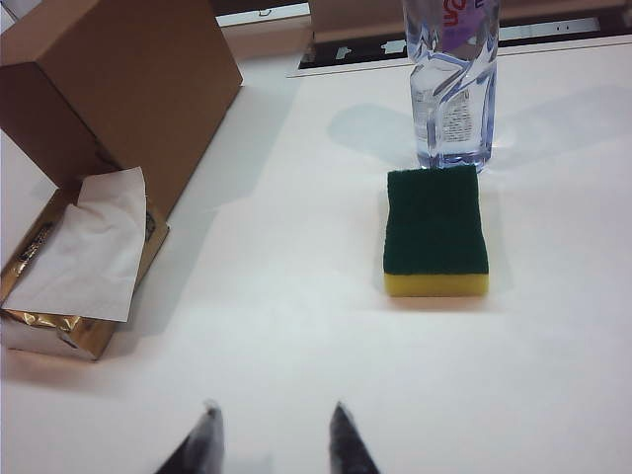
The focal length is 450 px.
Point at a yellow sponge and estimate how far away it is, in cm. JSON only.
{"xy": [435, 232], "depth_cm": 32.2}
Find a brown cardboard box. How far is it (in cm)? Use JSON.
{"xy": [128, 89], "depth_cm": 38.6}
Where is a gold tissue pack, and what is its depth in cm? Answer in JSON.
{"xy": [84, 267], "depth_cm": 34.2}
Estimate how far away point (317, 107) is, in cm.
50.3
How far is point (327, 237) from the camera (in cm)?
37.9
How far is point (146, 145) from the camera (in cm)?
40.8
